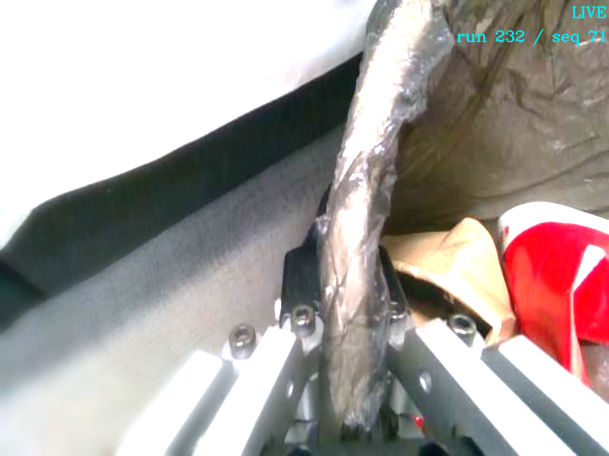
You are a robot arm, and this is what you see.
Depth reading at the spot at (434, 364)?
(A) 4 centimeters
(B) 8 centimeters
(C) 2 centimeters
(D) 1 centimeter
B
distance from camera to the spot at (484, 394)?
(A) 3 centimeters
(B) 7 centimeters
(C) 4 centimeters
B
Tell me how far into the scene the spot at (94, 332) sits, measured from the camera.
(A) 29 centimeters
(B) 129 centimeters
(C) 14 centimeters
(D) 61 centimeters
A
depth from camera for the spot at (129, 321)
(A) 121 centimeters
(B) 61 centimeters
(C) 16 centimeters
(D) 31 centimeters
D
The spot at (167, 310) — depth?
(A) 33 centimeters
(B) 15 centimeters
A
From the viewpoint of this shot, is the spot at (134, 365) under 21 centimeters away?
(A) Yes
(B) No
B
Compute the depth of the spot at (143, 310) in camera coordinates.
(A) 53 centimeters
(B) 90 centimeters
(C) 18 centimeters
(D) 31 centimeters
D
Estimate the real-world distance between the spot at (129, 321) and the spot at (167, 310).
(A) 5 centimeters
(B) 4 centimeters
B
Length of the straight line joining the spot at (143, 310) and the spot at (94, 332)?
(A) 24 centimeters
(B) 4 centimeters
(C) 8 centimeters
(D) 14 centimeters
B
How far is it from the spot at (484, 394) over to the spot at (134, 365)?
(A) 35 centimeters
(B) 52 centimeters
A
